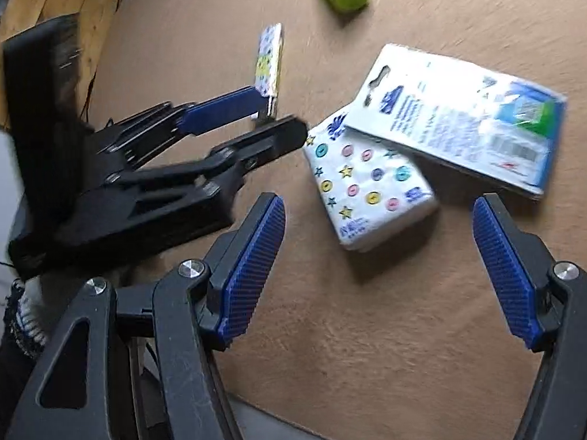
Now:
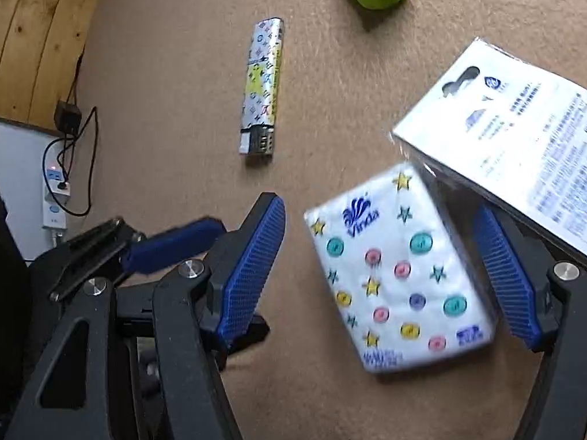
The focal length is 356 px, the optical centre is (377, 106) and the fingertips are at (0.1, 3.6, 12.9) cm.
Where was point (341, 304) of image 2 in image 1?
[324, 190]
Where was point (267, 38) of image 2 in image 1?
[271, 38]
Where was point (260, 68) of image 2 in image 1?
[266, 59]
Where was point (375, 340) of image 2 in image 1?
[349, 212]
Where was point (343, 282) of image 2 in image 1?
[326, 174]
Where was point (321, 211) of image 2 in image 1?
[312, 131]
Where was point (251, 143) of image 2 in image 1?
[260, 110]
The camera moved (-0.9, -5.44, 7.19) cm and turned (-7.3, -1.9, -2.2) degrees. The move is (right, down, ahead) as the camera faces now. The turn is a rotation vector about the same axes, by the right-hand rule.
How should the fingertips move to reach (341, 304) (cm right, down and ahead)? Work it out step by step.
Same point in image 1: (324, 190)
Lens distortion: too large to triangulate
Depth ≈ 11.9 cm
Right of the camera ≈ -1.3 cm
Down from the camera ≈ 7.5 cm
From the fingertips = (right, down, depth) - fingertips = (-1.3, 7.5, 11.9) - (0.1, 3.6, 12.9) = (-1.4, 3.9, -1.0) cm
Would the fingertips close on that exact spot? no
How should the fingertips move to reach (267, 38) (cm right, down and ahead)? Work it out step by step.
Same point in image 1: (271, 38)
Lens distortion: small
Corrected for the turn = (271, 38) rotated by (7.3, 1.9, 2.2) degrees = (284, -14)
Disparity in y = -14 - 38 = -52 px
Pixels from centre = -14 - 106 = -120 px
Depth = (focal length × move down - pixels from centre × move ahead) / disparity = (356 × (-5.44) - (-120) × 7.19) / (-52) = (-1936.64 - (-862.8)) / (-52) = -1073.84 / (-52) = 20.7 cm
Right of the camera ≈ -6.7 cm
Down from the camera ≈ -4.2 cm
From the fingertips = (right, down, depth) - fingertips = (-6.7, -4.2, 20.7) - (0.1, 3.6, 12.9) = (-6.8, -7.8, 7.8) cm
Would the fingertips close on that exact spot? no
